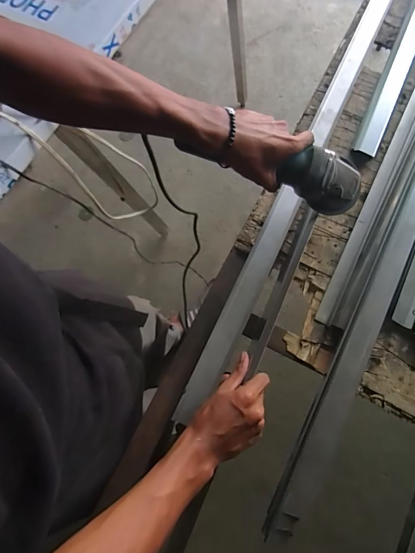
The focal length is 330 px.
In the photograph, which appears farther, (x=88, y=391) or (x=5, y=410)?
(x=88, y=391)

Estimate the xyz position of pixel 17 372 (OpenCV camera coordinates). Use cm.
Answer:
(-15.3, 7.5, 32.7)

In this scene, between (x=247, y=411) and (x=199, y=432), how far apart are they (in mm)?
63

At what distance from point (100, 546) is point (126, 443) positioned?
0.206 metres

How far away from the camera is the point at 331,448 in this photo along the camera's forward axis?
1.316 meters

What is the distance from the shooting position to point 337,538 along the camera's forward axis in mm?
1171

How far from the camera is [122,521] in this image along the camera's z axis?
0.372 m

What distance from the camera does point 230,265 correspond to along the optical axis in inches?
22.14

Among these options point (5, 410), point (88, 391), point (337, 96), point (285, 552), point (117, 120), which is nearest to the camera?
point (5, 410)

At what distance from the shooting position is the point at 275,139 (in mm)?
382

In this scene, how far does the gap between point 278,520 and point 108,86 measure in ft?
1.813

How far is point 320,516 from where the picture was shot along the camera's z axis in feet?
4.071

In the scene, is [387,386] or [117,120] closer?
[117,120]

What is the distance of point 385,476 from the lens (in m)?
1.124

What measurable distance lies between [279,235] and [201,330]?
0.653 feet

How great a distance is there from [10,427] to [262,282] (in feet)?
1.139

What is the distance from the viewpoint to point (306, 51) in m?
1.506

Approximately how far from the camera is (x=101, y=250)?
1487 millimetres

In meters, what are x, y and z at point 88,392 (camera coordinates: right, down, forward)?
(-0.131, 0.130, 0.446)

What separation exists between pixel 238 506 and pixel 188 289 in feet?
2.651

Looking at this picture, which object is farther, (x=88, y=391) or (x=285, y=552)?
(x=285, y=552)

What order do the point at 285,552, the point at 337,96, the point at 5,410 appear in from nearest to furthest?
the point at 5,410 < the point at 337,96 < the point at 285,552

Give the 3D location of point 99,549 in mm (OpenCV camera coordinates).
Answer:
(-88, 236, 352)
